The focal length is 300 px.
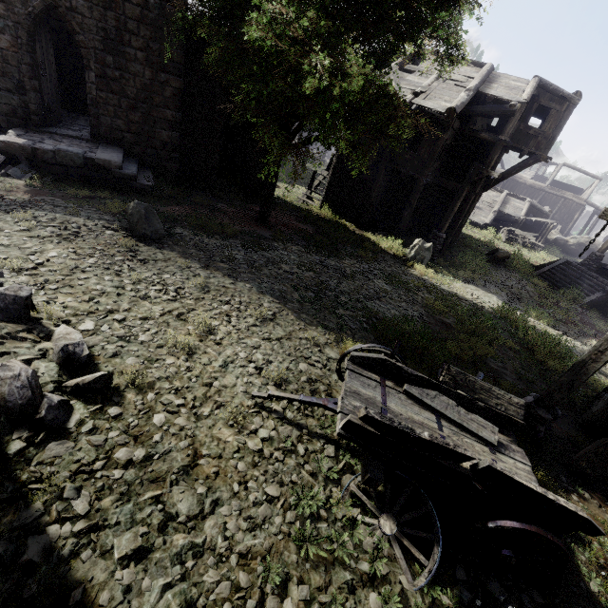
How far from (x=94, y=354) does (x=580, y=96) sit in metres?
23.6

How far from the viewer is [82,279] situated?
6008mm

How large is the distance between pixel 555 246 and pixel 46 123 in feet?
143

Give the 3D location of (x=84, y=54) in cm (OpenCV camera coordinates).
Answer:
(-798, -905, 1103)

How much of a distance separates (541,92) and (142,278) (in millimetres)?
21662

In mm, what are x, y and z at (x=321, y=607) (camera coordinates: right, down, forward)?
(164, 2837, 2842)

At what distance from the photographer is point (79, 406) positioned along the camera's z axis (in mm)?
3746

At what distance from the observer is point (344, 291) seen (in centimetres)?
959

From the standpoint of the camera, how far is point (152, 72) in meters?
11.9

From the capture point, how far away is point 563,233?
132ft

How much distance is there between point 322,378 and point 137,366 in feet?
10.2

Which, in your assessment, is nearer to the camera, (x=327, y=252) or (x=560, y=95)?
(x=327, y=252)

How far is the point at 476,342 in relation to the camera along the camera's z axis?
935 cm

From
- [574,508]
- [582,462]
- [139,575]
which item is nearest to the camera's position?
[139,575]

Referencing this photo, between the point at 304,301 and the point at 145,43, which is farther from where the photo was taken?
the point at 145,43

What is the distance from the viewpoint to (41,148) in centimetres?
1031

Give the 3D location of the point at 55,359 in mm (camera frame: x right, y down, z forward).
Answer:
(-3259, 729, 3988)

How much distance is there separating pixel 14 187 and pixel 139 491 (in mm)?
10368

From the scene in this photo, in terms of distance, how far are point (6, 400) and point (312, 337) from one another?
4.80 meters

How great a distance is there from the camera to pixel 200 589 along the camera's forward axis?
2668 mm

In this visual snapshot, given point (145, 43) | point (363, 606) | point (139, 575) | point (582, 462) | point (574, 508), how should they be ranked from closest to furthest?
point (139, 575), point (363, 606), point (574, 508), point (582, 462), point (145, 43)

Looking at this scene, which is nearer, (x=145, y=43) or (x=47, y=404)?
(x=47, y=404)

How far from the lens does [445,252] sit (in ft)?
63.9
